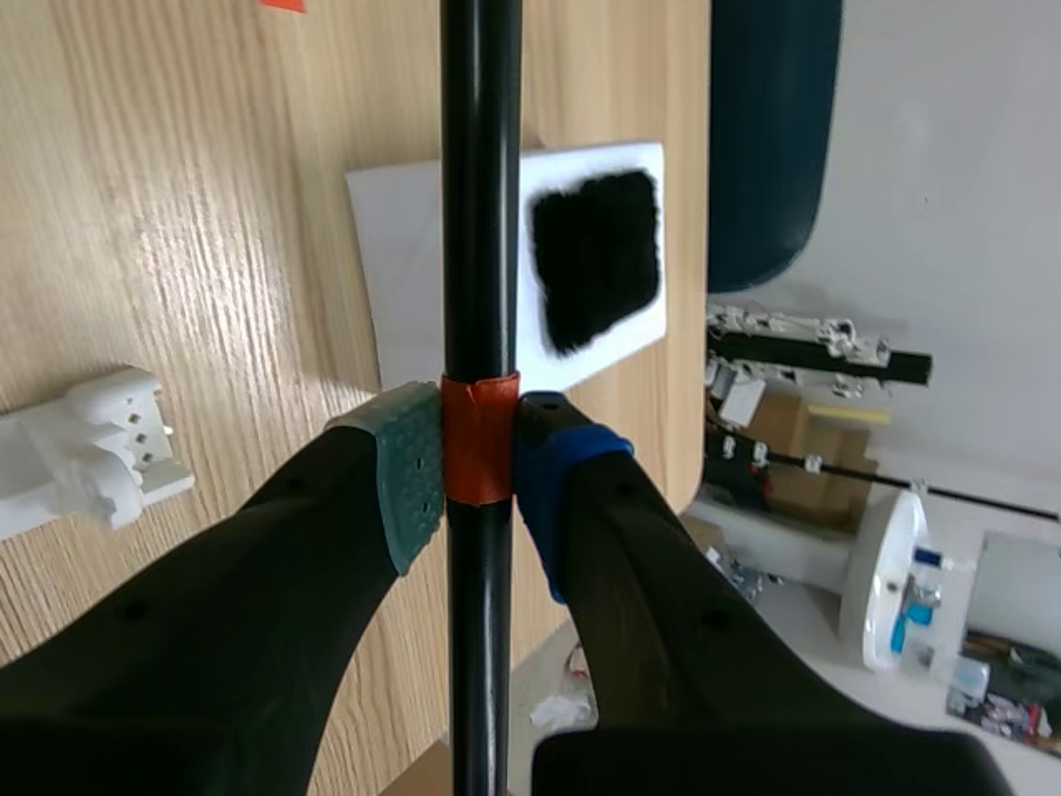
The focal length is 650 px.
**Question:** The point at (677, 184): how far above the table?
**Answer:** About 0.0 cm.

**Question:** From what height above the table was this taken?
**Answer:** About 26.8 cm.

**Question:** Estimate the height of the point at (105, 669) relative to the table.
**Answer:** About 21.0 cm.

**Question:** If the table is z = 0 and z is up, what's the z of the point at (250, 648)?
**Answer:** About 21.3 cm.

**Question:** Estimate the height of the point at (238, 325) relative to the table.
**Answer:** About 0.0 cm.

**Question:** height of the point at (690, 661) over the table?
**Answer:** About 24.7 cm.

